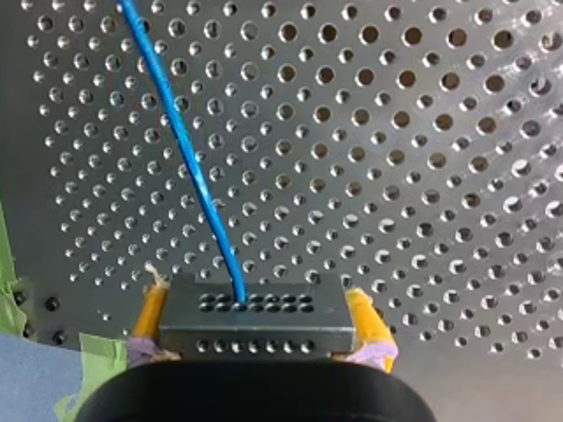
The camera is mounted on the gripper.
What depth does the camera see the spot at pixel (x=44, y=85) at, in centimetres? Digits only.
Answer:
31.1
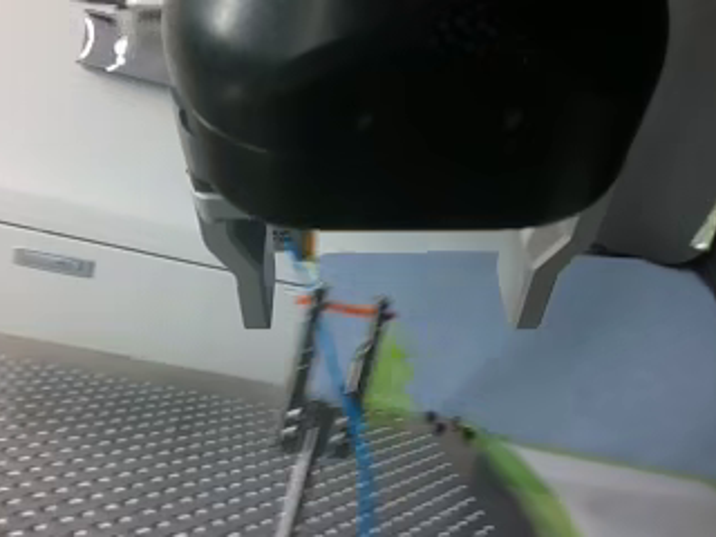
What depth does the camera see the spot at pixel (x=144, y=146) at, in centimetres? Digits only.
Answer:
127.8
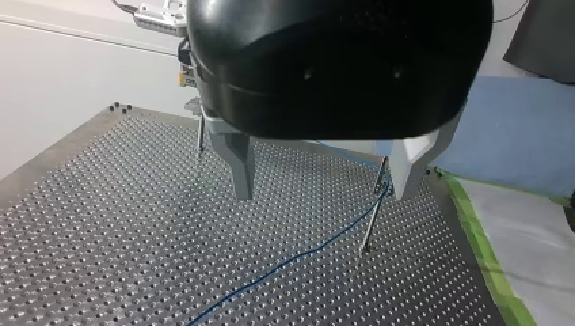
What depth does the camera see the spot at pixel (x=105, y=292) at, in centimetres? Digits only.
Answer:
49.8
